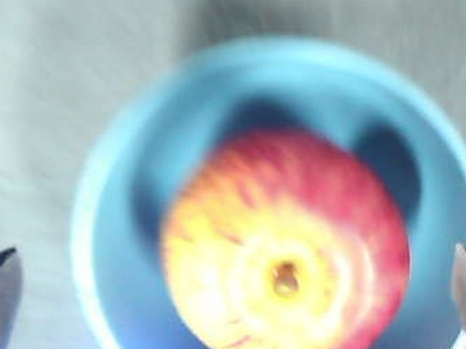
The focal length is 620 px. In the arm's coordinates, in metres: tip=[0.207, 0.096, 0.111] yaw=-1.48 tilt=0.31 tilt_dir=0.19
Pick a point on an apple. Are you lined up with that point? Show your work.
Apple: pixel (288, 252)
Where the gripper would land: (250, 224)
Gap right in the picture ≈ 0.011 m
Gap up in the picture ≈ -0.008 m
Picture right, in the arm's axes = (cos(yaw), sin(yaw)) = (cos(-1.48), sin(-1.48)) = (0.091, -0.996)
Picture up, in the arm's axes = (-sin(yaw), cos(yaw)) = (0.996, 0.091)
Move = gap right × picture right + gap up × picture up = 0.011 × (0.091, -0.996) + (-0.008) × (0.996, 0.091) = (-0.007, -0.012) m
Target = tip + move = (0.207, 0.096) + (-0.007, -0.012) = (0.200, 0.084) m
Distance to move = √((-0.007)² + (-0.012)²) = 0.014 m
Lined up (within 0.02 m)? 0.014 < 0.02, so yes
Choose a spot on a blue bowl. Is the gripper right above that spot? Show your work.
Blue bowl: pixel (111, 271)
Where the gripper would land: (250, 224)
Gap right in the picture ≈ -0.045 m
Gap up in the picture ≈ -0.020 m
Picture right, in the arm's axes = (cos(yaw), sin(yaw)) = (cos(-1.48), sin(-1.48)) = (0.091, -0.996)
Picture up, in the arm's axes = (-sin(yaw), cos(yaw)) = (0.996, 0.091)
Move = gap right × picture right + gap up × picture up = -0.045 × (0.091, -0.996) + (-0.020) × (0.996, 0.091) = (-0.024, 0.043) m
Target = tip + move = (0.207, 0.096) + (-0.024, 0.043) = (0.183, 0.139) m
Distance to move = √((-0.024)² + 0.043²) = 0.049 m
Lined up (within 0.02 m)? 0.049 ≥ 0.02, so no
